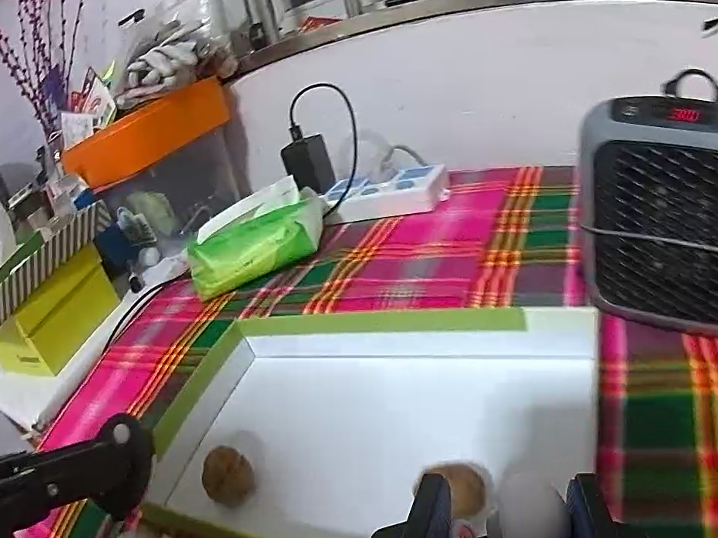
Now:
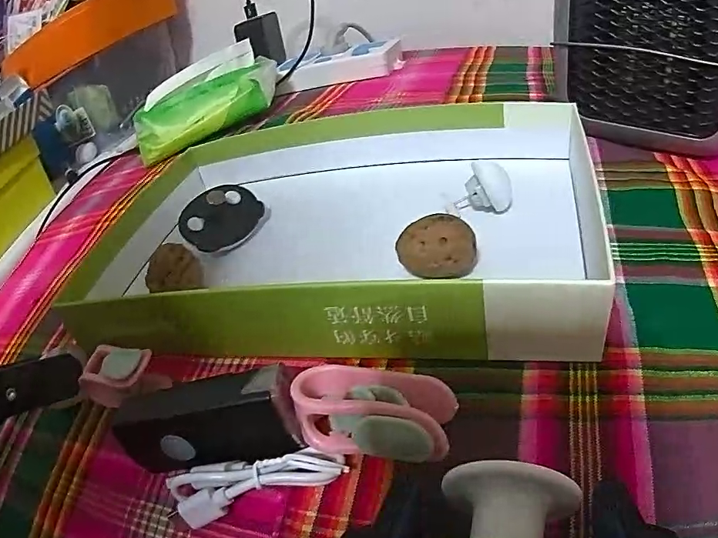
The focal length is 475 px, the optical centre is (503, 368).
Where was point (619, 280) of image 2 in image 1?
hidden
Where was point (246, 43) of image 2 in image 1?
[290, 179]
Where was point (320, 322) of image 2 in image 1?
out of view
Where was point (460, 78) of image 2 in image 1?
[502, 221]
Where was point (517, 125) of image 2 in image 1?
[540, 329]
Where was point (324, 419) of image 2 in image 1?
out of view
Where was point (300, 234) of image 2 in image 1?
[338, 440]
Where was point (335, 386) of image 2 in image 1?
out of view
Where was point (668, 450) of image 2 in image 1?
out of view
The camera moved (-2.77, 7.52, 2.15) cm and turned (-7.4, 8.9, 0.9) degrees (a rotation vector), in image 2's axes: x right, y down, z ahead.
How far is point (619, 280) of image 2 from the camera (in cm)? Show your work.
Same point in image 1: hidden, so can't triangulate
Estimated depth ~ 18.3 cm
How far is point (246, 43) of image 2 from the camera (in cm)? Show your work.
Same point in image 1: (290, 179)
Lens distortion: too large to triangulate
Estimated depth ~ 30.9 cm
